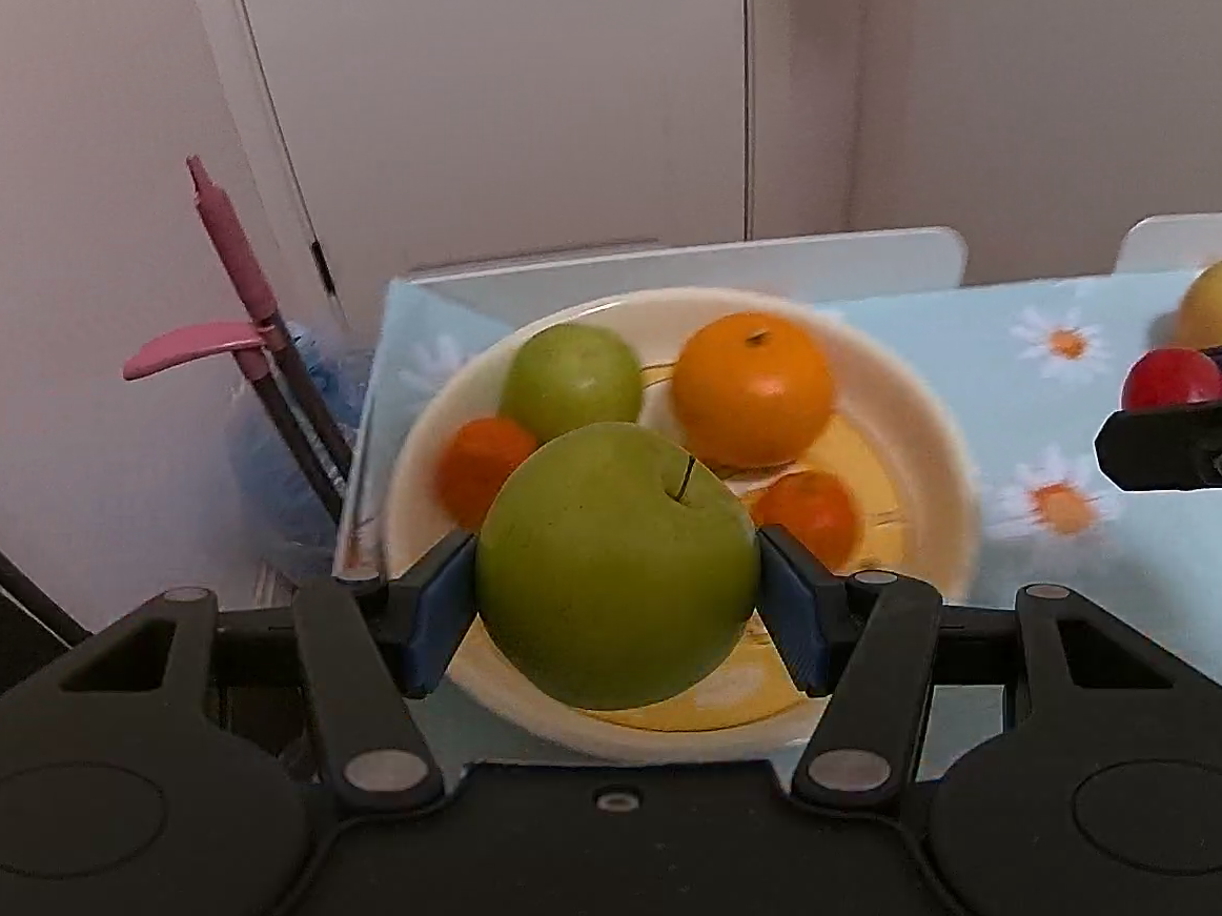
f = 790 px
- If this photo were rotated a full 360 degrees, would the small orange at (748, 385) end up to the left or right of the small red fruit at (1168, 375)?
- Left
- Rebuilding this photo as paper cutout layers, should the small red fruit at (1168, 375) be placed behind the small orange at (748, 385)?
- No
- With sorted(objs, key=lambda o: -o.x), would the daisy-print cloth at (1029, 347) appear before or after a detection at the image's centre column?
- Before
- Does the small red fruit at (1168, 375) fall short of being as close to the camera as the small orange at (748, 385)?
- No
- If the image were spun half a turn in its own plane, would the small orange at (748, 385) lie to the right or left of the small red fruit at (1168, 375)?
- Right
- Suppose the image were accidentally flipped left-to-right. On which side of centre would the daisy-print cloth at (1029, 347) then be, left or right?
- Left
